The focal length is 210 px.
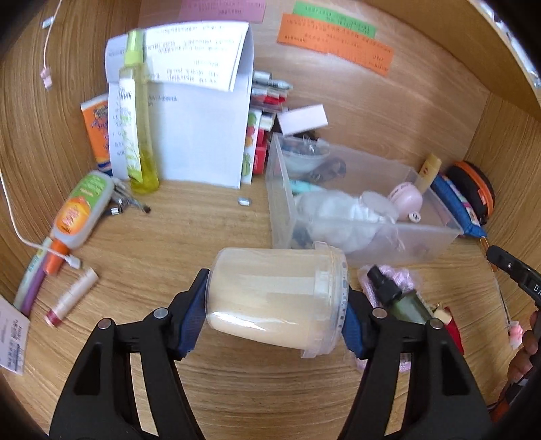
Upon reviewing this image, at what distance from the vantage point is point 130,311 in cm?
14.0

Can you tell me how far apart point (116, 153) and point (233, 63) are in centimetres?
21.9

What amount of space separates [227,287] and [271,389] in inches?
4.02

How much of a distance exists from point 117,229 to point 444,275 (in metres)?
0.456

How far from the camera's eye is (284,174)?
0.614ft

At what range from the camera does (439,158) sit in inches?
14.74

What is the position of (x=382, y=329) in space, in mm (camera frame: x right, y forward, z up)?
(43, 63, -42)

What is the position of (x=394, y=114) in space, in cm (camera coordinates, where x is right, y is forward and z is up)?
(24.6, 32.4, 21.0)

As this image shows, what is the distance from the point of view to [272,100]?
0.732ft

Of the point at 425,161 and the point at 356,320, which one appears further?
the point at 425,161

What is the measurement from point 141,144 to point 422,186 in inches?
16.37

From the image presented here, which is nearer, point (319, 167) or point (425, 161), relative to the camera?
point (319, 167)

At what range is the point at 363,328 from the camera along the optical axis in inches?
2.65

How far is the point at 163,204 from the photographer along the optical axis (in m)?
0.243

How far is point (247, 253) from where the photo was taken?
0.353ft

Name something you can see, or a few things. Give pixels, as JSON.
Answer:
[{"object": "clear plastic jar", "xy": [277, 298]}, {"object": "clear plastic bin", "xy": [368, 237]}]

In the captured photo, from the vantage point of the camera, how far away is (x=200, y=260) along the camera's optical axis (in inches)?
7.73

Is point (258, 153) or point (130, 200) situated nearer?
point (130, 200)
